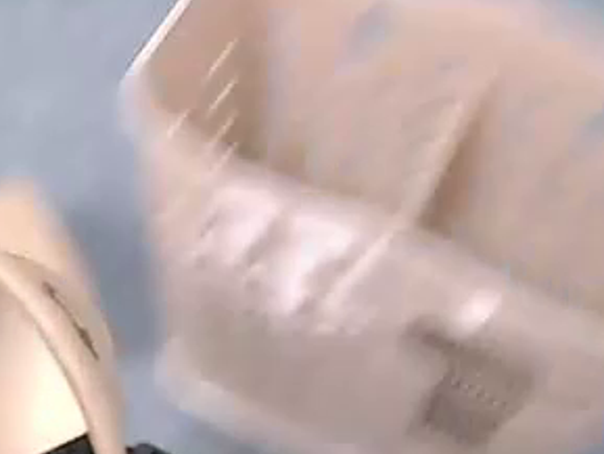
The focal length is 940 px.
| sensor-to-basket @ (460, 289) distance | 8.4 inches. |
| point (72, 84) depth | 16.5 inches. |
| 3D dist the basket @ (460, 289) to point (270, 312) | 2.9 inches. |
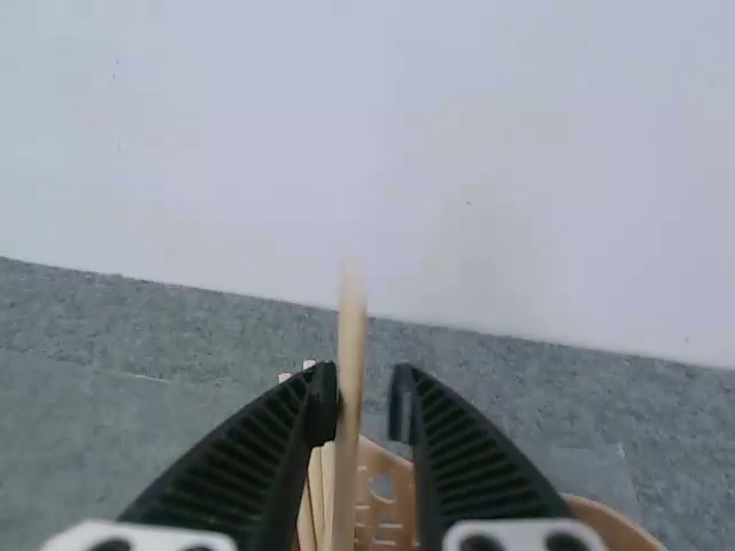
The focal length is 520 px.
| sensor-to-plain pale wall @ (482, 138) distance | 14.4 inches. |
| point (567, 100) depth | 13.6 inches. |
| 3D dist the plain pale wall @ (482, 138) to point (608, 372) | 9.4 inches. |
